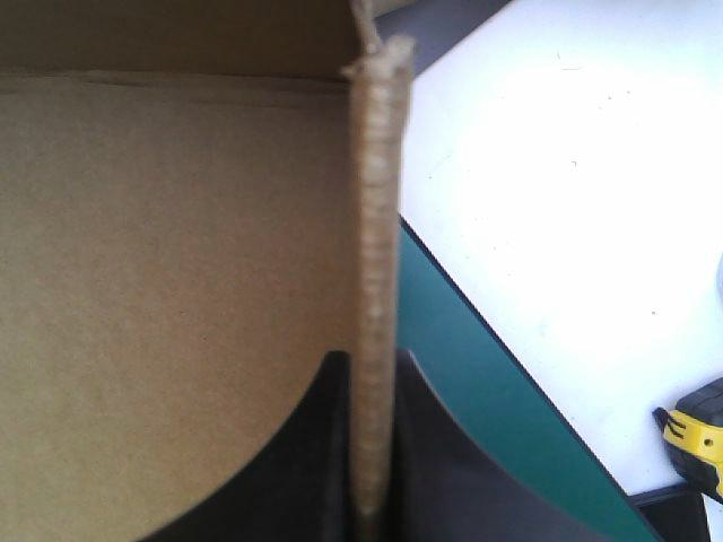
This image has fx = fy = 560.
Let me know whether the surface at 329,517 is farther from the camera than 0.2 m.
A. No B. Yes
A
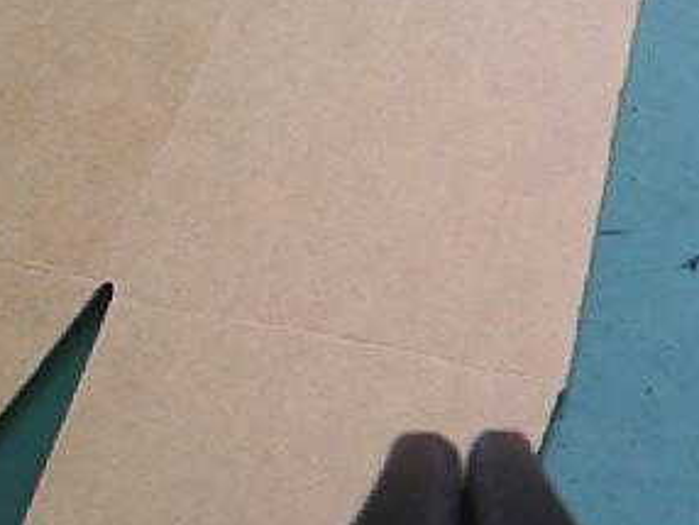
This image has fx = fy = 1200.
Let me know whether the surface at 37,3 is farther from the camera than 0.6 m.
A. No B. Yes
A
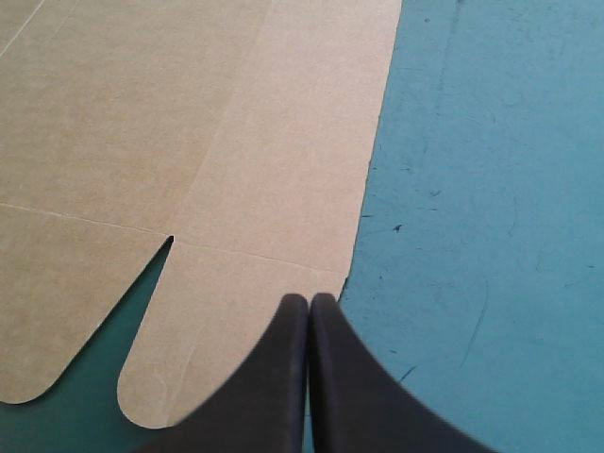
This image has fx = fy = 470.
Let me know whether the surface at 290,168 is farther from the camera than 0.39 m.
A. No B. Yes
A
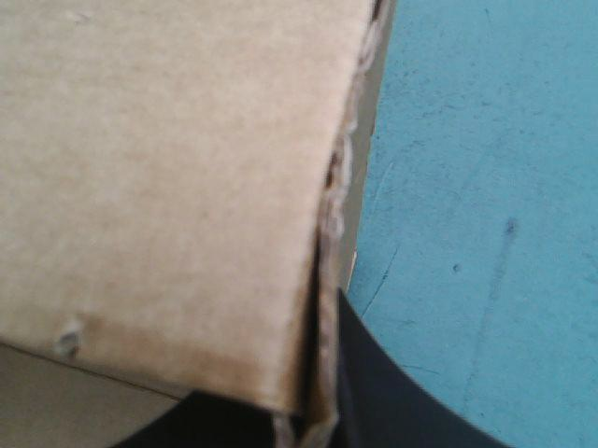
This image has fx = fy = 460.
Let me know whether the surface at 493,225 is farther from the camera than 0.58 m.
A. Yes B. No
B
